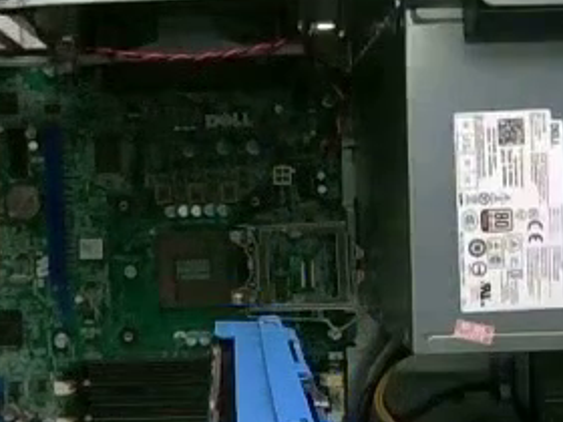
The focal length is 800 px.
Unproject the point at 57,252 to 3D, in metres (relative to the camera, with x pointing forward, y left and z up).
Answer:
(0.442, 0.127, -0.023)

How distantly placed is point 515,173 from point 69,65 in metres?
0.251

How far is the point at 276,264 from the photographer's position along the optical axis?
0.451 meters

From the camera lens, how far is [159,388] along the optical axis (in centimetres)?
44.5

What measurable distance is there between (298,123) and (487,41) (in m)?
0.155

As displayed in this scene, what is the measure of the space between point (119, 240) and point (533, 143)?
0.769 ft

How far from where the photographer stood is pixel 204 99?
44.9cm

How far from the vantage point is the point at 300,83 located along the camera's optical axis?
0.452 meters

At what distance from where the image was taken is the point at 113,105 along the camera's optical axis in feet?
1.468

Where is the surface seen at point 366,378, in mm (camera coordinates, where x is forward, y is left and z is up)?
(461, -49, -97)

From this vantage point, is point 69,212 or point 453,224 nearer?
point 453,224

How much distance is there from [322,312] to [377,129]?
0.118m

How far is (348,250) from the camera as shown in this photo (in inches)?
17.48

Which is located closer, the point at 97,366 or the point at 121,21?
the point at 121,21

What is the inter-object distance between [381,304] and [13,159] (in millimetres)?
218

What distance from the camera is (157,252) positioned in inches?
17.64

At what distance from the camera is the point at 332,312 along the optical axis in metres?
0.453

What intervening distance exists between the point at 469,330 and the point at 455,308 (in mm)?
10

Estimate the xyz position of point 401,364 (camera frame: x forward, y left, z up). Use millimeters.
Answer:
(466, -69, -90)

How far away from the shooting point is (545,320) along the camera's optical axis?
31.7 cm

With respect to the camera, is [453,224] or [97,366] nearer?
[453,224]
